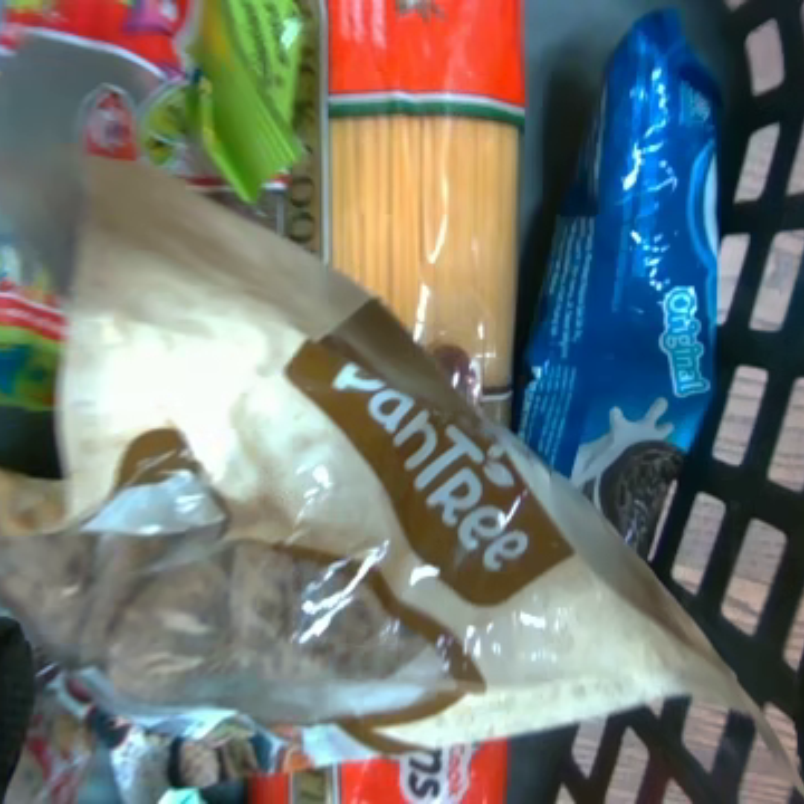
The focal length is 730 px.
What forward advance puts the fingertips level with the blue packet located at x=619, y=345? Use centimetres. 11.8 centimetres
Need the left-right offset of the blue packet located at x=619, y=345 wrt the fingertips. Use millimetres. 61 millimetres to the right
